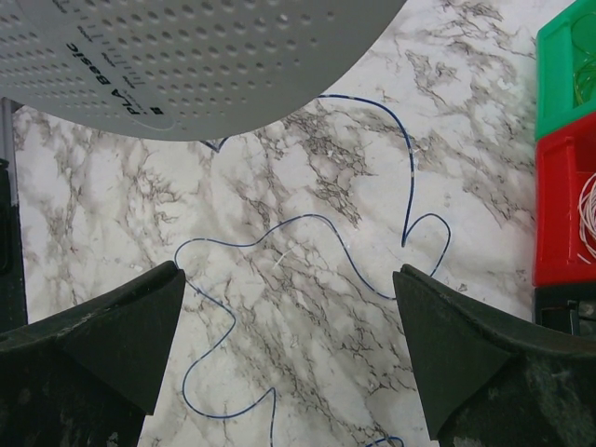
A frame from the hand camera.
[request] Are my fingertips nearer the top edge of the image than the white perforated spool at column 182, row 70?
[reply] no
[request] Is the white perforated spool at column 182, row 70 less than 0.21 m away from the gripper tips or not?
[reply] yes
